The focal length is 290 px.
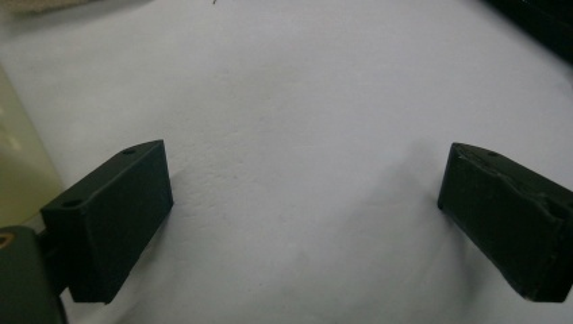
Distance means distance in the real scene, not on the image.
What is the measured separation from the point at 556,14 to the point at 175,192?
0.596 ft

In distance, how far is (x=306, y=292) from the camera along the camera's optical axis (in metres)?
0.09

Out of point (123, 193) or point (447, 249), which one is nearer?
point (123, 193)

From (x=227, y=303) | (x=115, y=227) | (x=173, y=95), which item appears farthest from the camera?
(x=173, y=95)

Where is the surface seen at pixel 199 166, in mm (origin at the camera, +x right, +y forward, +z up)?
(-31, 103, -2)

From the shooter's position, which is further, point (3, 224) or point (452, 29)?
point (452, 29)

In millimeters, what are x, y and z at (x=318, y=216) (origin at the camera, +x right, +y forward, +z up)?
(10, 96, -18)

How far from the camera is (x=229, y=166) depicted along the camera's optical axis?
103mm

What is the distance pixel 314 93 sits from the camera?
117mm

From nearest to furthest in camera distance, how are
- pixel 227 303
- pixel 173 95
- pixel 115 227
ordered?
pixel 115 227 → pixel 227 303 → pixel 173 95

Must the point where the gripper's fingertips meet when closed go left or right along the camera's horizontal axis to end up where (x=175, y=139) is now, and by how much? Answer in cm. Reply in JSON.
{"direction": "left", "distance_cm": 4.5}

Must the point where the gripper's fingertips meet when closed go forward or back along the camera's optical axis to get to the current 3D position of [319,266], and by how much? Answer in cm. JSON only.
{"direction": "back", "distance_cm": 1.8}

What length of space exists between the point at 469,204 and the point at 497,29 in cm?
10.7

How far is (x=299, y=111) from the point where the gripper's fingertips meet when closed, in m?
0.02

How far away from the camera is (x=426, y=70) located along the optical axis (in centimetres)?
12.4

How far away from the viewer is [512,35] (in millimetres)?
134

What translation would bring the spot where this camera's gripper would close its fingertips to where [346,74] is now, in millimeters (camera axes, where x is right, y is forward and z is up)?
(20, 14, 32)

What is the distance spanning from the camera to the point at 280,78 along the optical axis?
120 mm

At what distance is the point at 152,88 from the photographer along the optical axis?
116mm

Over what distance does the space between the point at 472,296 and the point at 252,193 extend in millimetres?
75

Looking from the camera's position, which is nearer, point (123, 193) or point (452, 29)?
point (123, 193)

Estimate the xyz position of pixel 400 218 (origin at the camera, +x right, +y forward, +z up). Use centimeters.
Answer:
(3.8, 9.7, -1.8)

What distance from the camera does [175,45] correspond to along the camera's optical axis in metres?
0.13

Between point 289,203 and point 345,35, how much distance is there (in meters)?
0.08

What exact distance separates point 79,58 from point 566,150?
197 mm

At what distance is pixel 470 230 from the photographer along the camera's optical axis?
7.6 cm

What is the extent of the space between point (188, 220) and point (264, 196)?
2.6 centimetres
